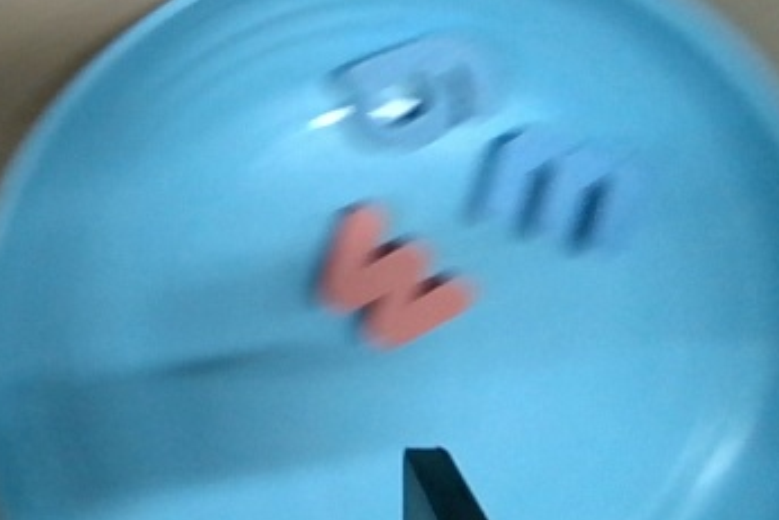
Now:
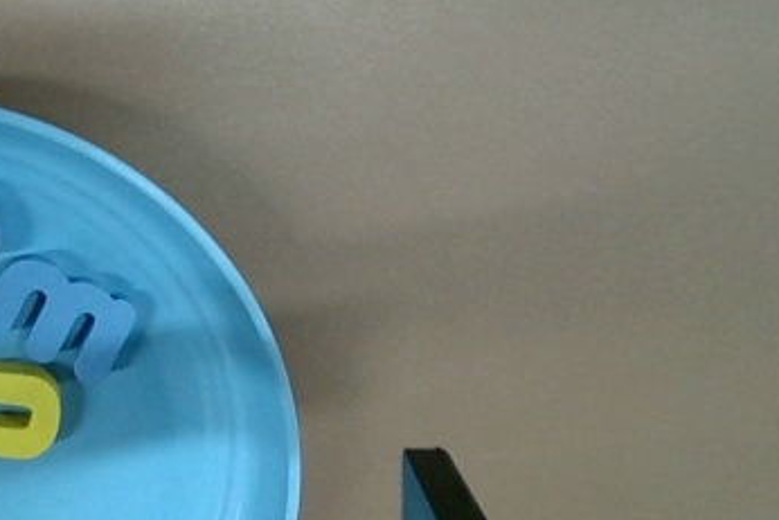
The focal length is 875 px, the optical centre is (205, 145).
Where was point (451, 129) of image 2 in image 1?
out of view
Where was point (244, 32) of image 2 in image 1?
out of view
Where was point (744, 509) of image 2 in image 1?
out of view
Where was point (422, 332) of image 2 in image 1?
out of view
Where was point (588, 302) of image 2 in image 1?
out of view
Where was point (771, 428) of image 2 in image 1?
out of view
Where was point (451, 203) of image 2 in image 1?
out of view
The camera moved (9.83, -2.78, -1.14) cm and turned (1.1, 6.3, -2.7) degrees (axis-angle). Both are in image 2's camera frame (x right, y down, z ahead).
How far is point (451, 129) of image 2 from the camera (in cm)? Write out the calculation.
In image 1: out of view, so can't triangulate
Depth by eye ~ 23.8 cm
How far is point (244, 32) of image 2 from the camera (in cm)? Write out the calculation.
In image 1: out of view, so can't triangulate
Depth by eye ~ 22.8 cm
